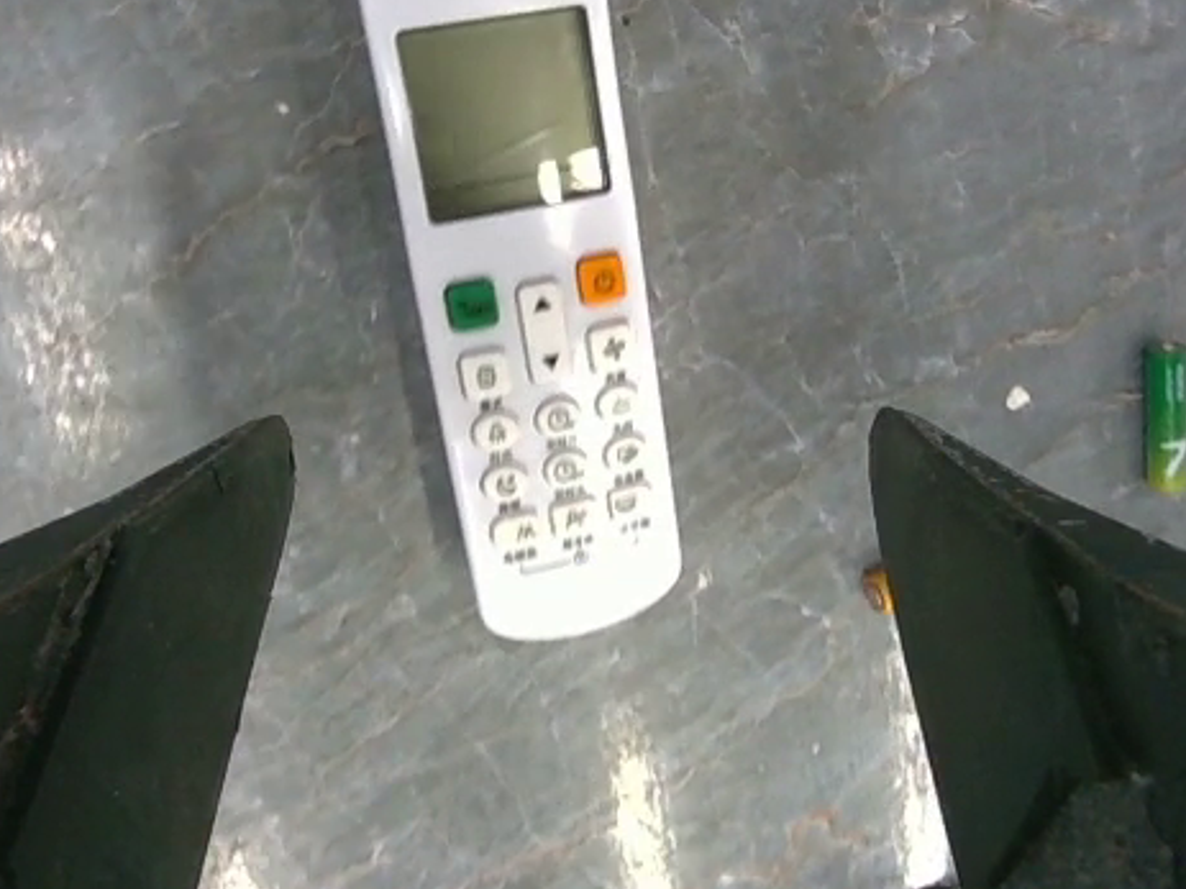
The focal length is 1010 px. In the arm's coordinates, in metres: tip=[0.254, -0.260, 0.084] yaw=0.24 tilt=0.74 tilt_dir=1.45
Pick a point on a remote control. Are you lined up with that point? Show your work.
Remote control: at (528, 275)
Going straight down, the gripper lands at: (498, 368)
Offset right in the picture ~ 0.006 m
Offset up in the picture ~ 0.018 m
Picture right, in the arm's axes = (cos(yaw), sin(yaw)) = (cos(0.24), sin(0.24)) = (0.971, 0.238)
Picture up, in the arm's axes = (-sin(yaw), cos(yaw)) = (-0.238, 0.971)
Move = offset right * picture right + offset up * picture up = 0.006 * (0.971, 0.238) + 0.018 * (-0.238, 0.971) = (0.002, 0.019) m
New position = tip + move = (0.254, -0.260) + (0.002, 0.019) = (0.256, -0.241) m
Length of the move = sqrt(0.002**2 + 0.019**2) = 0.019 m
Lined up (within 0.02 m)? 0.019 < 0.02, so yes
